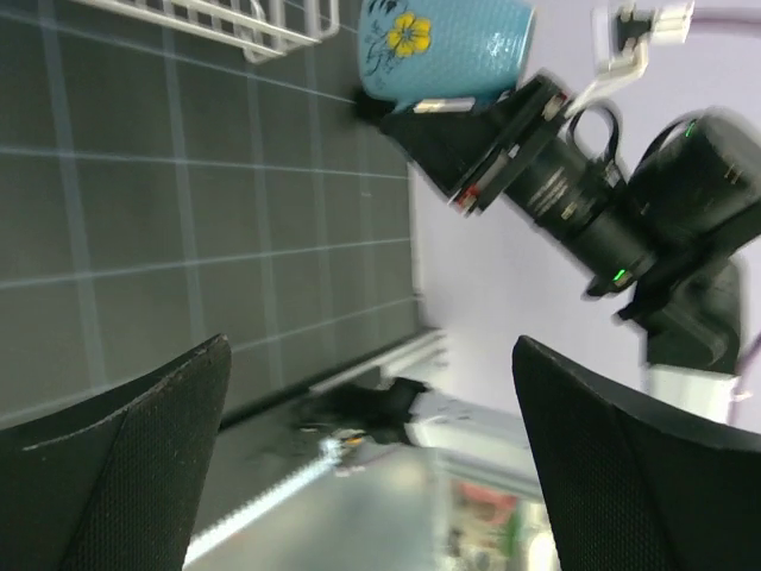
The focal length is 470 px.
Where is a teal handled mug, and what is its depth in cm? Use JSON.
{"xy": [423, 48], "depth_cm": 29.4}
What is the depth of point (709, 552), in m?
0.07
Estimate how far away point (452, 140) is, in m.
0.33
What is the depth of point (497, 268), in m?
0.86
